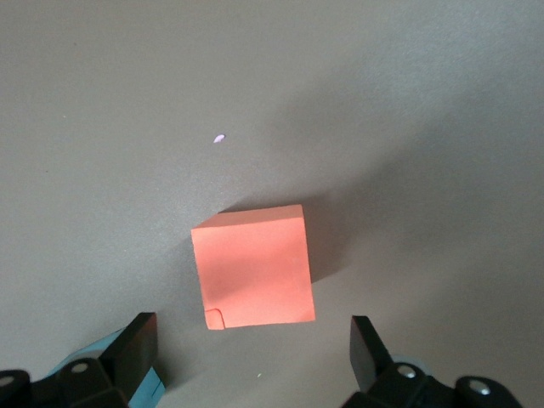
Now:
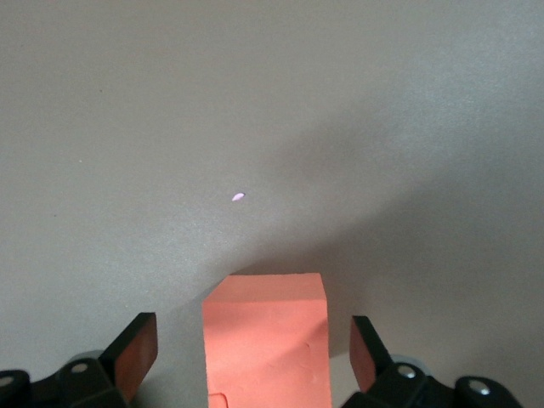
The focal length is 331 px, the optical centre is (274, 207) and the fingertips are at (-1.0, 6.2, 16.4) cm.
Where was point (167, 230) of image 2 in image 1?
[156, 176]
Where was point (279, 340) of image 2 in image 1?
[263, 257]
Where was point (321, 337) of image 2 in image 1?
[300, 251]
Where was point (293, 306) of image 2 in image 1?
[274, 226]
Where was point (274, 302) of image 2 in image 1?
[257, 223]
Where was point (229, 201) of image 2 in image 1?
[210, 144]
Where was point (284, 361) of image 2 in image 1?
[269, 275]
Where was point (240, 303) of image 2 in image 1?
[226, 227]
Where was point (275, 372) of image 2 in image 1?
[262, 285]
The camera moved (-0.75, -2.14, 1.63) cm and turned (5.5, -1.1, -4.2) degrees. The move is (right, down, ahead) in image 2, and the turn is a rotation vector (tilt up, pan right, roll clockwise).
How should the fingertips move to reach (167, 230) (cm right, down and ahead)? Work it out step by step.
Match in image 1: (156, 176)
Lens distortion: small
Corrected for the turn = (156, 176) rotated by (-5.5, 1.1, 4.2) degrees = (165, 200)
Shift in y = 200 - 230 = -30 px
Pixels from centre = 200 - 207 = -7 px
Depth = (focal length * move down - pixels from centre * move ahead) / shift = (331 * (-2.14) - (-7) * 1.63) / (-30) = (-708.34 - (-11.41)) / (-30) = -696.93 / (-30) = 23.2 cm
Right of the camera = (x - centre x) * depth / focal length = (167 - 274) * 23.2 / 331 = -7.5 cm
Down from the camera = (y - centre y) * depth / focal length = (230 - 207) * 23.2 / 331 = 1.6 cm
Offset = (right, down, depth) - fingertips = (-7.5, 1.6, 23.2) - (-1.0, 6.2, 16.4) = (-6.5, -4.6, 6.8) cm
Would the fingertips close on that exact spot? no
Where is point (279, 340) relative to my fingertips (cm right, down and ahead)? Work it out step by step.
Match in image 1: (263, 257)
Lens distortion: small
Corrected for the turn = (263, 257) rotated by (-5.5, 1.1, 4.2) degrees = (264, 289)
Shift in y = 289 - 340 = -51 px
Pixels from centre = 289 - 207 = 82 px
Depth = (focal length * move down - pixels from centre * move ahead) / shift = (331 * (-2.14) - 82 * 1.63) / (-51) = (-708.34 - 133.66) / (-51) = -842 / (-51) = 16.5 cm
Right of the camera = (x - centre x) * depth / focal length = (279 - 274) * 16.5 / 331 = 0.2 cm
Down from the camera = (y - centre y) * depth / focal length = (340 - 207) * 16.5 / 331 = 6.6 cm
Offset = (right, down, depth) - fingertips = (0.2, 6.6, 16.5) - (-1.0, 6.2, 16.4) = (1.2, 0.4, 0.1) cm
Would the fingertips close on that exact spot? yes
